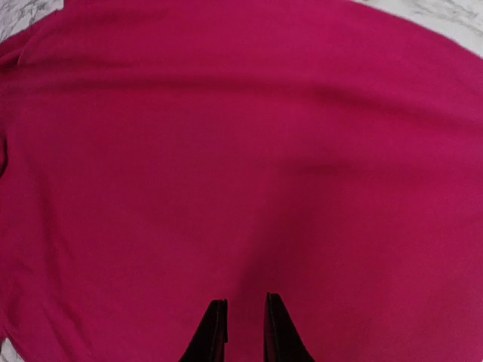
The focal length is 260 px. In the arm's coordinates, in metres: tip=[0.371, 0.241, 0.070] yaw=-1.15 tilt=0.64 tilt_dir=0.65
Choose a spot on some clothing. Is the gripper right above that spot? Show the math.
Clothing: at (237, 151)
Where the gripper would land: (253, 280)
Error right in the image ≈ -0.008 m
Error up in the image ≈ 0.079 m
Image right, in the arm's axes = (cos(yaw), sin(yaw)) = (cos(-1.15), sin(-1.15)) = (0.408, -0.913)
Image up, in the arm's axes = (-sin(yaw), cos(yaw)) = (0.913, 0.408)
Move = error right × image right + error up × image up = -0.008 × (0.408, -0.913) + 0.079 × (0.913, 0.408) = (0.069, 0.040) m
Target = tip + move = (0.371, 0.241) + (0.069, 0.040) = (0.440, 0.281) m
Length of the move = √(0.069² + 0.040²) = 0.080 m
Lined up (within 0.02 m)? 0.080 ≥ 0.02, so no
